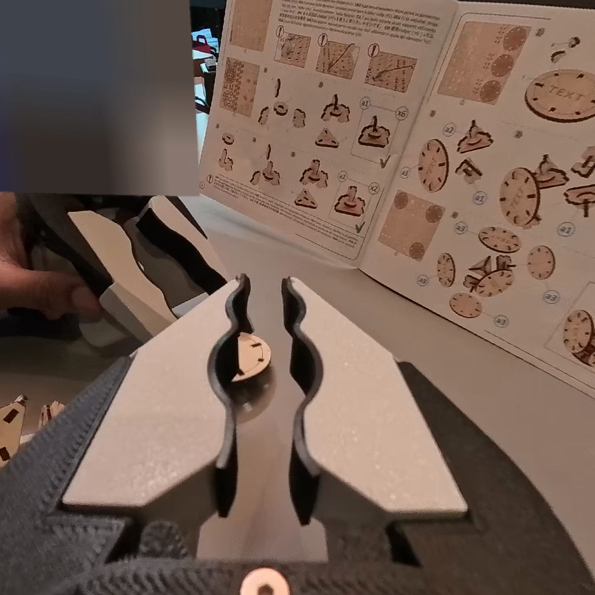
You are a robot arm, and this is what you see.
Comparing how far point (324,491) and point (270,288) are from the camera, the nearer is point (324,491).
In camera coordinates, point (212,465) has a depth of 0.07 meters.
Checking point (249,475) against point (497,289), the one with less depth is point (249,475).
